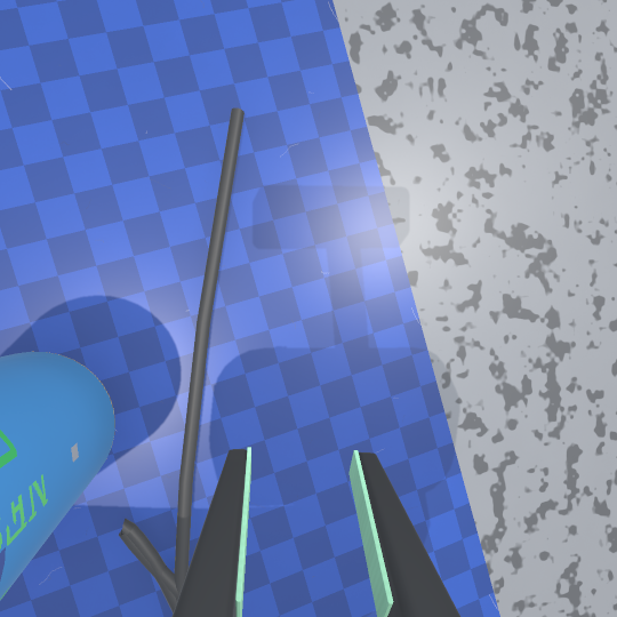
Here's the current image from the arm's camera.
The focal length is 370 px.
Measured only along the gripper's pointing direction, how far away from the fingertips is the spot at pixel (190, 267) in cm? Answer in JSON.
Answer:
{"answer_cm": 9.8}
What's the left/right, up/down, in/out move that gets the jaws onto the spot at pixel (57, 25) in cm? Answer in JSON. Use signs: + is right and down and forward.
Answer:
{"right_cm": -10.4, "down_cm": -10.8, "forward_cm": 14.4}
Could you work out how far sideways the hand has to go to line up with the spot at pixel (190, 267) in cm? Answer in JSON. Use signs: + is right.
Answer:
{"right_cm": -4.7}
